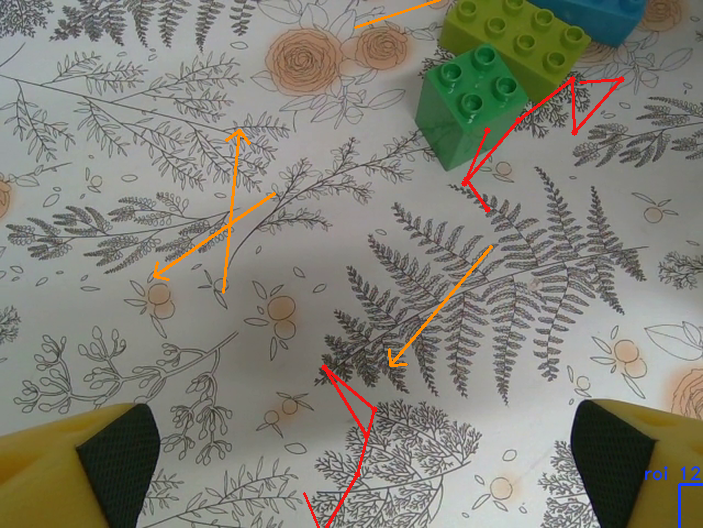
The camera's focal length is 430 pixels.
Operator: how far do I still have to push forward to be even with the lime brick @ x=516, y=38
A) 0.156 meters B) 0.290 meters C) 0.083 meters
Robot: A)
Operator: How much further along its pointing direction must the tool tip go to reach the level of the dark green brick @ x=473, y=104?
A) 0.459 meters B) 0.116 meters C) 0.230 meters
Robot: B)
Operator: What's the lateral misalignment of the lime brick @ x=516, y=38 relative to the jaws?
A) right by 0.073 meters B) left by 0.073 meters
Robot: A)
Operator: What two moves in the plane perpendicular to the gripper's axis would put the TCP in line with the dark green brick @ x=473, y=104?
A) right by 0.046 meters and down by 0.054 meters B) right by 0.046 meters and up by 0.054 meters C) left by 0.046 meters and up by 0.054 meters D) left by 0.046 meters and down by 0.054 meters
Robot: B)
